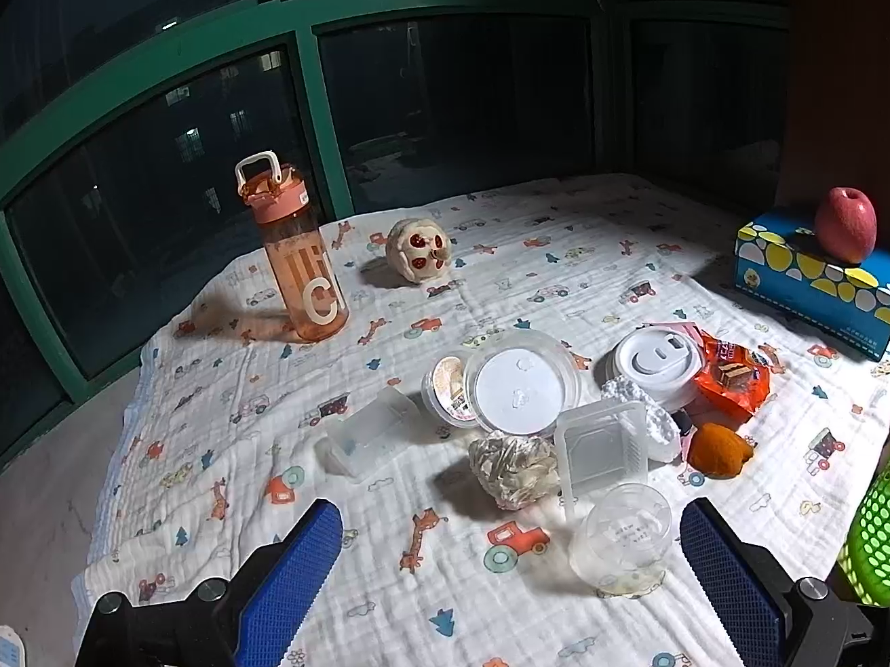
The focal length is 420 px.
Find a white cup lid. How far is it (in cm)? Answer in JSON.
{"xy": [656, 357], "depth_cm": 35.3}
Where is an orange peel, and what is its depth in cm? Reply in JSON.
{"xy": [718, 452], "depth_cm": 28.3}
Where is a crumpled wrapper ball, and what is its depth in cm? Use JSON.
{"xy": [514, 470], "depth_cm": 25.7}
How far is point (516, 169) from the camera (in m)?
0.78
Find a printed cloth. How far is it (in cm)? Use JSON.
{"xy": [440, 609], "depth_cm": 23.6}
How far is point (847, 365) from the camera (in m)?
0.34
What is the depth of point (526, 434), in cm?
33.9
